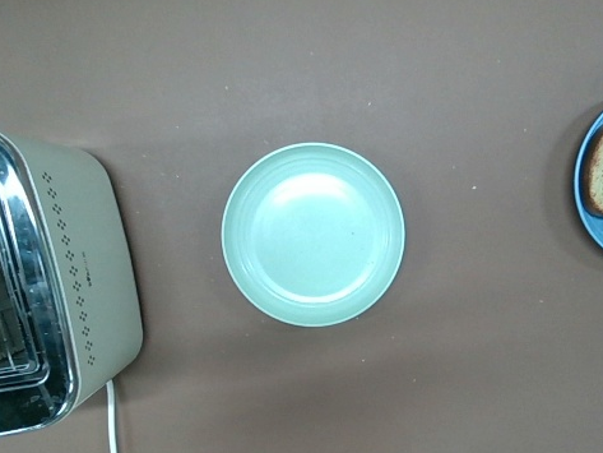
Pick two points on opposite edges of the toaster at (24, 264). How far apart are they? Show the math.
Real size: about 23.7 cm
Edges: (24, 139), (24, 430)
Size in pixels = 430 - 139 = 291 px
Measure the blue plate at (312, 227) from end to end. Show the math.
Real size: about 19.9 cm
Edges: (313, 143), (313, 326)
Size in pixels = 326 - 143 = 183 px
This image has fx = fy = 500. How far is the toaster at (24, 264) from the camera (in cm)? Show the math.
Depth = focal length * real size / size in pixels = 500 * 23.7 / 291 = 40.7 cm
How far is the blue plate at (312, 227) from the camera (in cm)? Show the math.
Depth = focal length * real size / size in pixels = 500 * 19.9 / 183 = 54.4 cm
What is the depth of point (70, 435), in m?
0.599
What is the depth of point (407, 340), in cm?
58.3
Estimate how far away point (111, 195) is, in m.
0.529
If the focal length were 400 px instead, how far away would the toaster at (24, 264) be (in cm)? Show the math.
Depth = focal length * real size / size in pixels = 400 * 23.7 / 291 = 32.6 cm
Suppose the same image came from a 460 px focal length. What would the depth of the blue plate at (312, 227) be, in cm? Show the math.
Depth = focal length * real size / size in pixels = 460 * 19.9 / 183 = 50.0 cm
